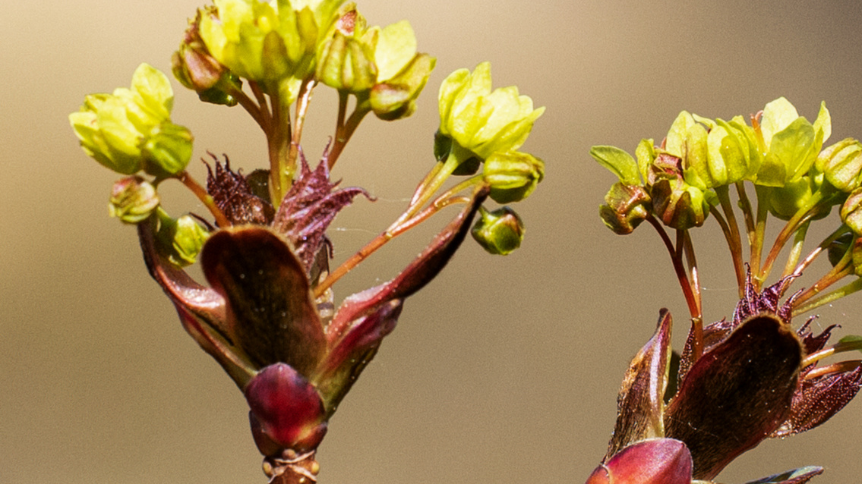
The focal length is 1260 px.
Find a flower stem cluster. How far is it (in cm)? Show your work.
Position in the image: (299, 196)
Edge pixels: (256, 437), (359, 15)
Size in pixels = sqrt((359 - 256)**2 + (437 - 15)**2) = 434 px
Real size ~ 2.7 cm
Distance from the camera = focal length * real size / size in pixels = 1260 * 2.7 / 434 = 7.8 cm
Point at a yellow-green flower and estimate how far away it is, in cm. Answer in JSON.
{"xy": [270, 33], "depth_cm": 7.3}
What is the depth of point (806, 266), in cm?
8.5
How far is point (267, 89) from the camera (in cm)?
7.6
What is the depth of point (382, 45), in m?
0.078
